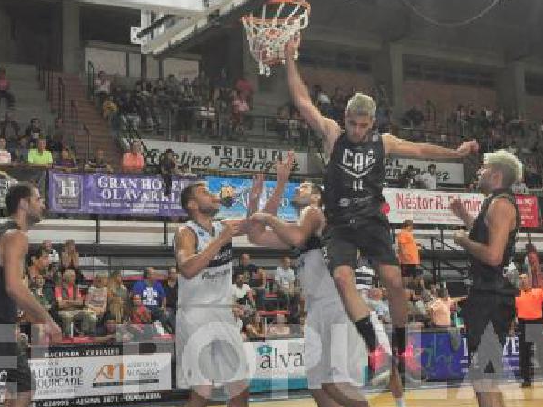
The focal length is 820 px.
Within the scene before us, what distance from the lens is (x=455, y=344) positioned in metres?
15.9

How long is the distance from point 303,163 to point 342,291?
16982mm

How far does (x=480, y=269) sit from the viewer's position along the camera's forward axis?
6.25 m

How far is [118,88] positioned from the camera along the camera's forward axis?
24679mm

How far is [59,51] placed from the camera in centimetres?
2636

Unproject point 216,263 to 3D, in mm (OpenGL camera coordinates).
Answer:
(-449, -487, -6676)

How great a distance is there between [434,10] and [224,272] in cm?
2535

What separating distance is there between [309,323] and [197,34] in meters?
6.42

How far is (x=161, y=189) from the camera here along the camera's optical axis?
57.0ft

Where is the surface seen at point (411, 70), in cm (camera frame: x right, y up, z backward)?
(565, 539, -3317)

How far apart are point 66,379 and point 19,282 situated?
7.09 metres

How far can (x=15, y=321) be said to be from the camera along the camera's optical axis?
6.21 meters

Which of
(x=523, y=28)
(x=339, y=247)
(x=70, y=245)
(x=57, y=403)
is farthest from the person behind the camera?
(x=523, y=28)

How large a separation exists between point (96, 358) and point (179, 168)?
23.8ft

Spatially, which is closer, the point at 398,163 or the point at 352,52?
the point at 398,163

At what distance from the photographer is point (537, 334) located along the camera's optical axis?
603 inches

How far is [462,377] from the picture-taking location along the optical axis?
16.0 metres

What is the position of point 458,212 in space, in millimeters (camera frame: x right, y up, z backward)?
(1469, -72, -6431)

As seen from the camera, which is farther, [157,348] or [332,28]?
[332,28]

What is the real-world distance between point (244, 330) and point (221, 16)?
5811 mm

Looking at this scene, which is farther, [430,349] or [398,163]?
[398,163]

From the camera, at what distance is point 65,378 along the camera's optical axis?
12476 mm

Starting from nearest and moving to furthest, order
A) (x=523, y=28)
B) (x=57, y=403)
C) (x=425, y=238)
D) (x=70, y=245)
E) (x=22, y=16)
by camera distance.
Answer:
(x=57, y=403) < (x=70, y=245) < (x=425, y=238) < (x=22, y=16) < (x=523, y=28)
